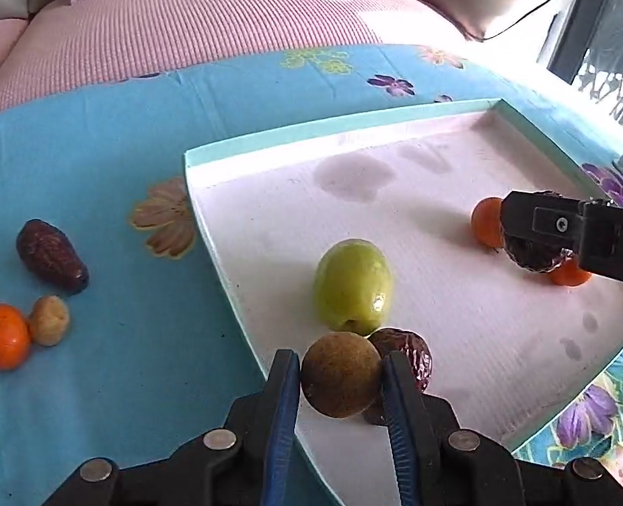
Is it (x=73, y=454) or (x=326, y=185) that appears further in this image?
(x=326, y=185)

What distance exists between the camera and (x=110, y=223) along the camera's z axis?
0.245m

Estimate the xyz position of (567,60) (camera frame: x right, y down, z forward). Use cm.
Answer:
(72.5, -55.8, 92.4)

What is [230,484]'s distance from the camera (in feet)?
0.230

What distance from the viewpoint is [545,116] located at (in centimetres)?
39.4

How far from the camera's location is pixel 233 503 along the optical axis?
0.066 m

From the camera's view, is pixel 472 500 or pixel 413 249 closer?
pixel 472 500

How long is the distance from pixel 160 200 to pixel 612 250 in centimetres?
25.4

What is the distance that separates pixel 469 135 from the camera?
1.119 feet

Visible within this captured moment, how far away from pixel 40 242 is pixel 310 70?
0.992 feet

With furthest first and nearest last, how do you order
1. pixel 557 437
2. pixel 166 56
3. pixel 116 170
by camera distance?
pixel 166 56 → pixel 116 170 → pixel 557 437

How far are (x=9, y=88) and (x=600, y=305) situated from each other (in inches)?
24.97

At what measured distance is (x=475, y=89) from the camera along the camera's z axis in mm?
413

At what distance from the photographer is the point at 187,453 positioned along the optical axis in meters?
0.073

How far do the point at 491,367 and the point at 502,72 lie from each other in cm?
42.2

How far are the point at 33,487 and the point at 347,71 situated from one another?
428 millimetres

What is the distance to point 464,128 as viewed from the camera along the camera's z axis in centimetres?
34.3

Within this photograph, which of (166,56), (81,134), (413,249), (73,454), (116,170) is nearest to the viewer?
(73,454)

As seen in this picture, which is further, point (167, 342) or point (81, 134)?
point (81, 134)

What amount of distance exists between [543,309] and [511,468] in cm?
19.8

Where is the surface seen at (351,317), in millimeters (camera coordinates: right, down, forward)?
(18, 29, 183)

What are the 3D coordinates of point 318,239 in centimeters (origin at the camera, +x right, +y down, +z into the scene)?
(0.4, -0.8, 24.7)

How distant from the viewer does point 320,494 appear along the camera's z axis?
0.518 feet
